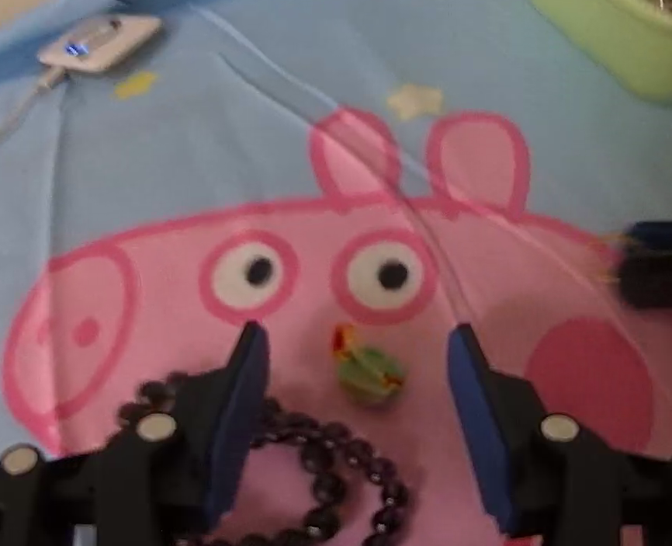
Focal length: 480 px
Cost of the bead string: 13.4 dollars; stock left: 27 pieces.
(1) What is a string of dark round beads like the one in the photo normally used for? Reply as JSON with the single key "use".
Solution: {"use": "worn as jewelry"}
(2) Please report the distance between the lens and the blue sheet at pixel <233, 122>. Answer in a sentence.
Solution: The camera sees the blue sheet at pixel <233, 122> at a depth of 8.0 inches.
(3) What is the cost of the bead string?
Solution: 13.4 dollars
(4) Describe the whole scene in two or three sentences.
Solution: A light blue cloth with a large pink cartoon pig covers the surface, and a small green item with red and yellow parts sits near the middle. A string of dark beads lies at the lower left, partly behind one of the two black and blue gripper fingers. A white device with a cable is at the top left, and part of a light green container shows at the top right.
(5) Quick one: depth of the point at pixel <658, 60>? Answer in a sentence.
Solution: The point at pixel <658, 60> is at a depth of 6.2 inches.
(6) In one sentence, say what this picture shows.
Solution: A gripper with two dark fingers is held over a cloth printed with a pink cartoon pig, with a small green object and a string of dark beads lying on it.
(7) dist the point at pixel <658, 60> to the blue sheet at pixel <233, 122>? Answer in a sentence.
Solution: The 3D distance between the point at pixel <658, 60> and the blue sheet at pixel <233, 122> comes to 7.6 inches.
